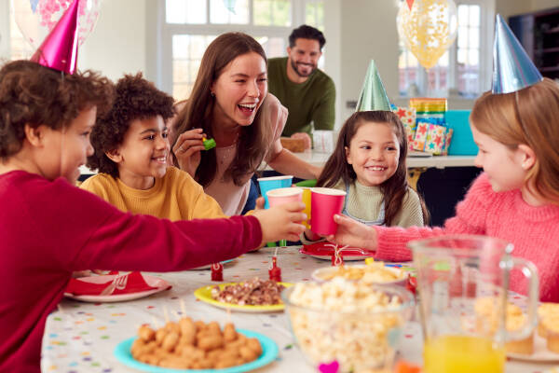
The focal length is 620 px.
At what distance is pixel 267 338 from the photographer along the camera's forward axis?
40.5 inches

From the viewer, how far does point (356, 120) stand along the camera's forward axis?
7.88ft

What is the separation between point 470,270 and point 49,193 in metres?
0.83

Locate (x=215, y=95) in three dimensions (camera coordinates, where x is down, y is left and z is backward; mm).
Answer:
(-364, 256, -2486)

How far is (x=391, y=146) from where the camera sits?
2.32m

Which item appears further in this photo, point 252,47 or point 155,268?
point 252,47

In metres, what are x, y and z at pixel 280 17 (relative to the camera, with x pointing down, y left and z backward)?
(-2.24, -0.02, -8.21)

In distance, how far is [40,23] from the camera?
14.1ft

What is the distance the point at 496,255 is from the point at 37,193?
877 millimetres

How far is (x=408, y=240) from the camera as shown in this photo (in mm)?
1702

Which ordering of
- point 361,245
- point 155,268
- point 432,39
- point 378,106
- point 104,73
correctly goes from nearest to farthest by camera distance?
point 155,268 < point 361,245 < point 378,106 < point 432,39 < point 104,73

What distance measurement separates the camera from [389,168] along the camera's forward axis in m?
2.30

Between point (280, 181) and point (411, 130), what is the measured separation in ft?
8.57

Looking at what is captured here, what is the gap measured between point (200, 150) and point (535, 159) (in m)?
1.38

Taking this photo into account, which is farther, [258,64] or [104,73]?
[104,73]

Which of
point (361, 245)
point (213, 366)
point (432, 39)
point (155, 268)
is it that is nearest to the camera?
point (213, 366)

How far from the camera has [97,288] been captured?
4.54 feet

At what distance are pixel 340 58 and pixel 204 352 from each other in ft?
23.8

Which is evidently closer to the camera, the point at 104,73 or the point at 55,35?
the point at 55,35

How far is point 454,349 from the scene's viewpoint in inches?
32.1

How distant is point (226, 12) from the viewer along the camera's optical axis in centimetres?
793

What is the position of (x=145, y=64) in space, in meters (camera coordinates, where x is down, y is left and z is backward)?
(-1.38, 1.52, -7.04)

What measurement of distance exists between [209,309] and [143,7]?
6272mm
